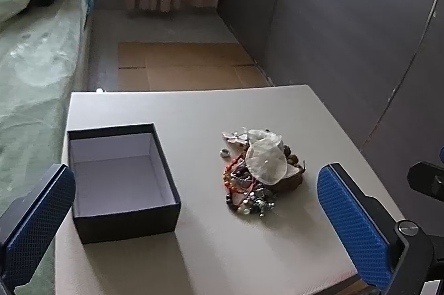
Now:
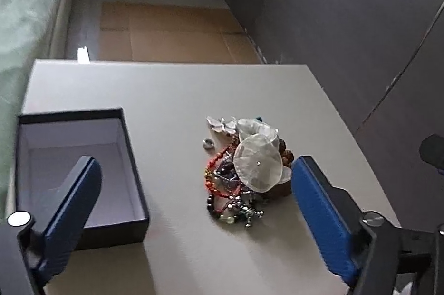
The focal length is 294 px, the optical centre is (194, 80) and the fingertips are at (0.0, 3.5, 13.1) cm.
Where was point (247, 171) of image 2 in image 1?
[257, 168]
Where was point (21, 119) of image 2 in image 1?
[70, 135]
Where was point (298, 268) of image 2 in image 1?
[308, 249]
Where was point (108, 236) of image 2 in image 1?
[146, 224]
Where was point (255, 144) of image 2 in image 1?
[263, 147]
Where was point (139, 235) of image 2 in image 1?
[171, 225]
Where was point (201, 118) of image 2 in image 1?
[218, 134]
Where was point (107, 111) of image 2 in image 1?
[141, 126]
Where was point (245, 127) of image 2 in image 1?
[253, 135]
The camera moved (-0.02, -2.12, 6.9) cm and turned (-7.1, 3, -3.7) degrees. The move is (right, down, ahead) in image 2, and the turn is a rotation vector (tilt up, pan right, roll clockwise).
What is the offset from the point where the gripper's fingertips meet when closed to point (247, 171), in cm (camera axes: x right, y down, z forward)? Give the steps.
In image 1: (257, 168)
Lens distortion: small
Without the rotation = (257, 168) rotated by (7.1, -3, 3.7) degrees = (235, 132)
Disparity in y = 132 - 171 = -39 px
Pixels from centre = 132 - 80 = 52 px
Depth = (focal length · move down - pixels from centre · move ahead) / disparity = (294 · (-2.12) - 52 · 6.9) / (-39) = (-623.28 - 358.8) / (-39) = -982.08 / (-39) = 25.2 cm
Right of the camera ≈ 4.7 cm
Down from the camera ≈ 8.2 cm
From the fingertips = (right, down, depth) - fingertips = (4.7, 8.2, 25.2) - (0.0, 3.5, 13.1) = (4.7, 4.7, 12.1) cm
Would closing now pinch that exact spot? no
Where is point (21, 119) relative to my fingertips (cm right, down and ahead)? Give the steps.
In image 1: (70, 135)
Lens distortion: too large to triangulate
Estimated depth ≈ 23.1 cm
Right of the camera ≈ -15.7 cm
Down from the camera ≈ 3.6 cm
From the fingertips = (right, down, depth) - fingertips = (-15.7, 3.6, 23.1) - (0.0, 3.5, 13.1) = (-15.7, 0.1, 10.0) cm
Would closing now pinch that exact spot? no
